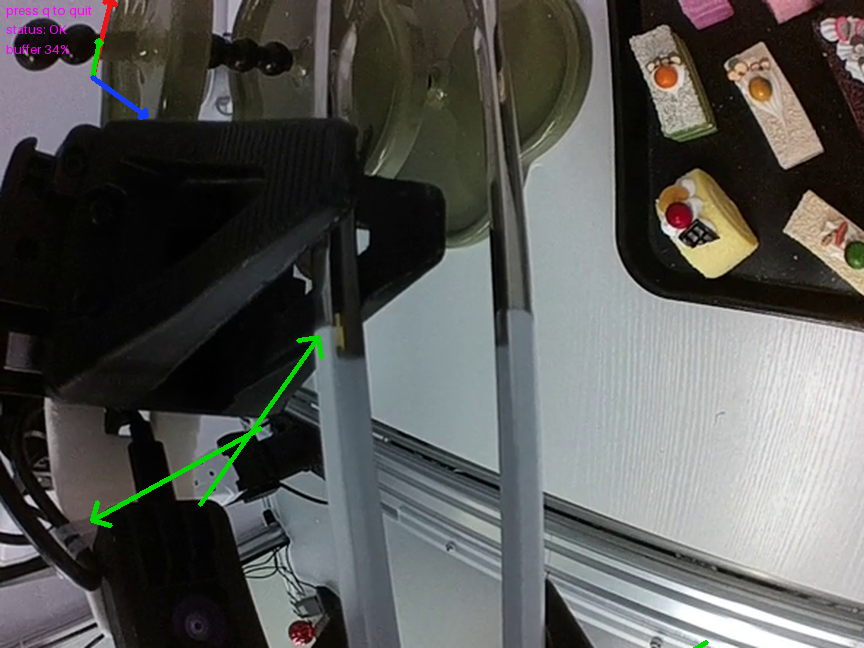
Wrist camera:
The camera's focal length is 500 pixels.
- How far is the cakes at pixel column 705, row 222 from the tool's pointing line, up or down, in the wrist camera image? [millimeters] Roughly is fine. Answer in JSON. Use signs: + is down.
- {"down_mm": -44}
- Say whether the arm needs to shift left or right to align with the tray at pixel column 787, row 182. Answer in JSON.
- {"answer": "right"}
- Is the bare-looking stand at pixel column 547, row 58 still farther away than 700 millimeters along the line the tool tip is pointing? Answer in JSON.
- {"answer": false}
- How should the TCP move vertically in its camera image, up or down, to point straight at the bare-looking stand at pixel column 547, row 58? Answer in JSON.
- {"answer": "up"}
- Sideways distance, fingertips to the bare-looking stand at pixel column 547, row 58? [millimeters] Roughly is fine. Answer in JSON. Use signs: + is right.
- {"right_mm": 69}
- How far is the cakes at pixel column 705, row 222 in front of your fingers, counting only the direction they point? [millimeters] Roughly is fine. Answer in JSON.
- {"answer_mm": 179}
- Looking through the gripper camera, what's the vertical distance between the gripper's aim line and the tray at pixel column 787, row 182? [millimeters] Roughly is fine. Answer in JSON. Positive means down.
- {"down_mm": -70}
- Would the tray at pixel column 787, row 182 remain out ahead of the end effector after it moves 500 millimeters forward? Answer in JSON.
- {"answer": false}
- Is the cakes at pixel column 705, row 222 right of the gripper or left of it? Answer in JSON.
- {"answer": "right"}
